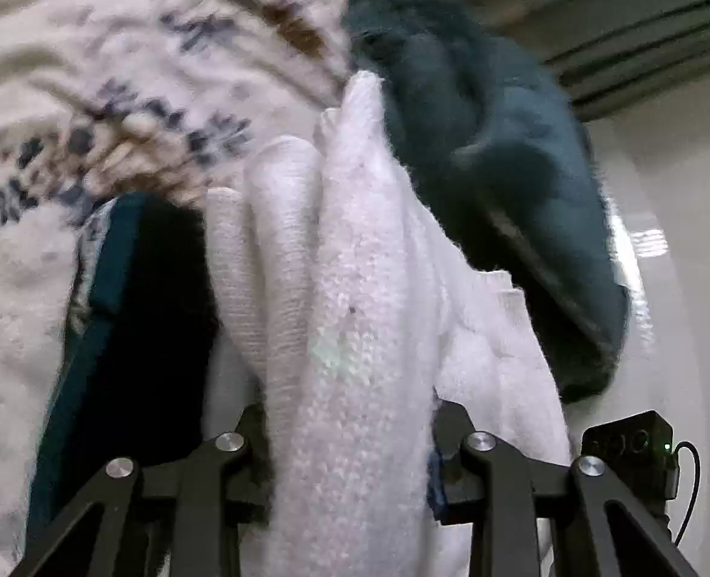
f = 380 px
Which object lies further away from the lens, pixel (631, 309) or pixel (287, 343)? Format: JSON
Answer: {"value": "pixel (631, 309)"}
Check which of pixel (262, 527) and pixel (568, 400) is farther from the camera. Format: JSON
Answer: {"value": "pixel (568, 400)"}
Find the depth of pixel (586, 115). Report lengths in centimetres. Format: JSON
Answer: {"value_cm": 110.6}
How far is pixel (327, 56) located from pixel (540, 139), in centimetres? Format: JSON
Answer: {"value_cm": 31.4}
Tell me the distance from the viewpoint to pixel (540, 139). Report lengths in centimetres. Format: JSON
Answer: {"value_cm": 40.3}
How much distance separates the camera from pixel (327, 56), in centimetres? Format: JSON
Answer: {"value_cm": 45.9}
